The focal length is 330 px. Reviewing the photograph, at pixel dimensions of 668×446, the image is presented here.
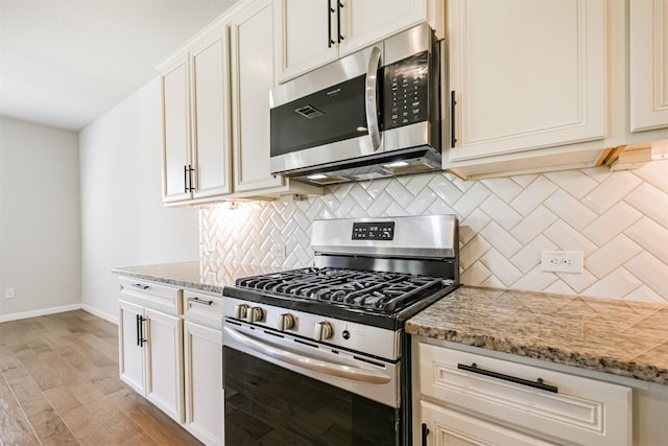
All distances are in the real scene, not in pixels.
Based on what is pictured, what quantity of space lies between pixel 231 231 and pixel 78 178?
4.08m

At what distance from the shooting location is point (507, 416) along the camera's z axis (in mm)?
822

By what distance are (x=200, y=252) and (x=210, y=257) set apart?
17 centimetres

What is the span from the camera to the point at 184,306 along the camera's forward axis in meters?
1.82

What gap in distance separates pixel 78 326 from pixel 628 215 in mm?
5339

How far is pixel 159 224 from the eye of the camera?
343cm

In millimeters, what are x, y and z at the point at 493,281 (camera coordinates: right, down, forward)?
(688, 253, 1409)

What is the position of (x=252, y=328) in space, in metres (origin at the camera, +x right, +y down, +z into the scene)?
(-0.34, 0.44, 1.36)

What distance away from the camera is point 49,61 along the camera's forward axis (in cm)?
291

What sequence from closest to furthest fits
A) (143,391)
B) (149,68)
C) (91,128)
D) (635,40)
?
(635,40) < (143,391) < (149,68) < (91,128)

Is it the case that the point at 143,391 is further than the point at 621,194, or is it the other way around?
the point at 143,391

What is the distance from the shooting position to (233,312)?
1439mm

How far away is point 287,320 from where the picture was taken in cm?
121

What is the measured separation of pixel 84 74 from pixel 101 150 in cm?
147

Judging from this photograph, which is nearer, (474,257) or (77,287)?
(474,257)

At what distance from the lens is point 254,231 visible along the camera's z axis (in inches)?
91.7

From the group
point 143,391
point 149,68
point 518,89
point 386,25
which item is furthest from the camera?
point 149,68

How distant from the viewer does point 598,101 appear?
0.95 m

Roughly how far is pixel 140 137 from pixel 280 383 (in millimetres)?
3473

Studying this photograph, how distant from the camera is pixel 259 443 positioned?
1.33 m

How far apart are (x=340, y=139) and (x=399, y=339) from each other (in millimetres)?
844

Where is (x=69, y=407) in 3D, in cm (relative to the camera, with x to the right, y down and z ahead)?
(-183, 128, 225)

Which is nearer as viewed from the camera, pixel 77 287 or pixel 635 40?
pixel 635 40
